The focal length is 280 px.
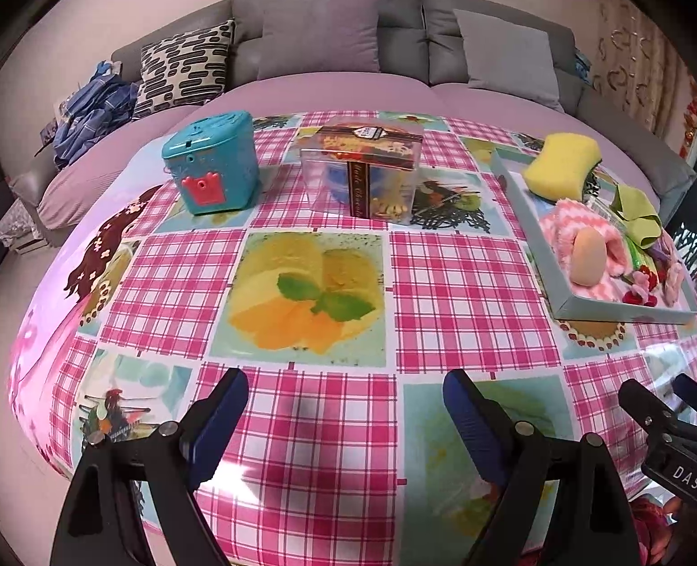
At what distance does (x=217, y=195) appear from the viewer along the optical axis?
23.5 centimetres

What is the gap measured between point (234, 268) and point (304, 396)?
0.119 meters

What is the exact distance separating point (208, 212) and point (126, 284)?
0.111 meters

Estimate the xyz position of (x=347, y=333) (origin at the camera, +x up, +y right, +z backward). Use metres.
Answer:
(-0.031, -0.001, -0.170)

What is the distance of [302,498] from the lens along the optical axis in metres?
0.106

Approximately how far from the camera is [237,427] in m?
0.130

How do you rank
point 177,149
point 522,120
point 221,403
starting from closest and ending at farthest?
1. point 221,403
2. point 177,149
3. point 522,120

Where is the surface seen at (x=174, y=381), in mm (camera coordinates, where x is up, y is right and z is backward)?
(-63, -114, -147)

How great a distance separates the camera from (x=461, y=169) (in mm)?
302

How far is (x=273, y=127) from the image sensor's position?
393 millimetres

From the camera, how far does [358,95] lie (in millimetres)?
539

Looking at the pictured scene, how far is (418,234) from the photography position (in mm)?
228

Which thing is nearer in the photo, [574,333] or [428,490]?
[428,490]

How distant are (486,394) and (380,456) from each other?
0.072 metres

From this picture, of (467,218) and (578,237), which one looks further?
(467,218)

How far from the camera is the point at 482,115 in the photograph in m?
0.539

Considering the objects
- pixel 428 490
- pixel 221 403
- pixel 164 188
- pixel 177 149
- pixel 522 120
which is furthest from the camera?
pixel 522 120

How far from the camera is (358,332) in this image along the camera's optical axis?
0.171 m

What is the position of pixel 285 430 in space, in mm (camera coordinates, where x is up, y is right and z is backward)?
(-79, -33, -130)

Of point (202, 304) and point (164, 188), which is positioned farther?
point (164, 188)

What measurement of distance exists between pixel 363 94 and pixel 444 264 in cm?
54.6

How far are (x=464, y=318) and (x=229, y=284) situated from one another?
172mm

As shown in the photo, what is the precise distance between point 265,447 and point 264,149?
35.2 cm
